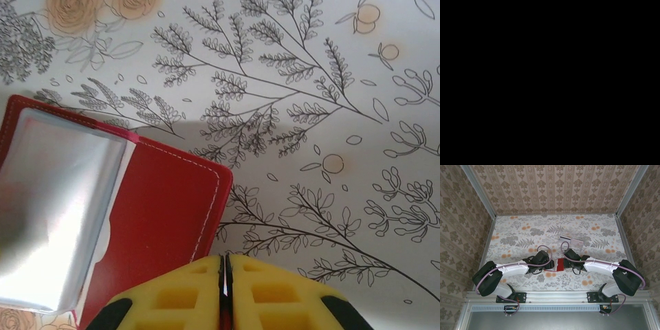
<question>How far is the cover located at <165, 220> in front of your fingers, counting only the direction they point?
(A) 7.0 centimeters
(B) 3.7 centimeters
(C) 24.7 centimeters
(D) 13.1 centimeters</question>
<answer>B</answer>
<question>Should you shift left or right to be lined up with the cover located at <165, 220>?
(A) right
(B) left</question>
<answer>B</answer>
